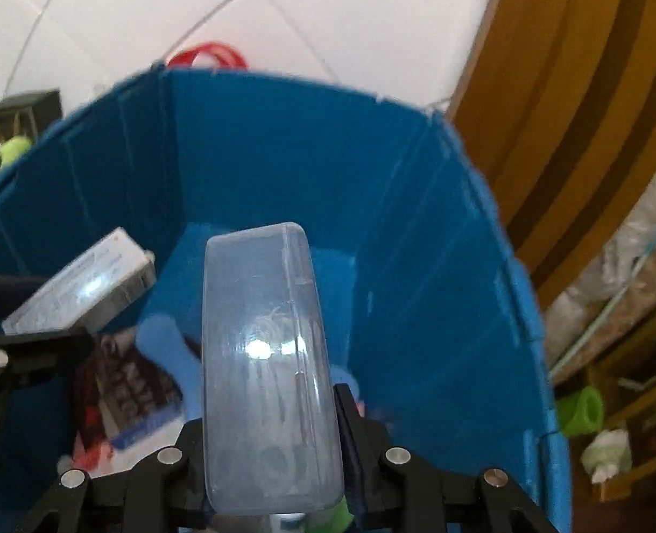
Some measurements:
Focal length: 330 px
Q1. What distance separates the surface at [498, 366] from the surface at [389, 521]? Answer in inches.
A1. 5.7 in

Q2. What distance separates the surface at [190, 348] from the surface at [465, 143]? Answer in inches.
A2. 23.4 in

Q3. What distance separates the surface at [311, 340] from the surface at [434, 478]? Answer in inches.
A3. 1.9 in

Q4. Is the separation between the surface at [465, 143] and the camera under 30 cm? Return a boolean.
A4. false

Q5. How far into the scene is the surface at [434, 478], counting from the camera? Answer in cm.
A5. 6.3 cm

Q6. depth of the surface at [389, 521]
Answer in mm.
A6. 59 mm

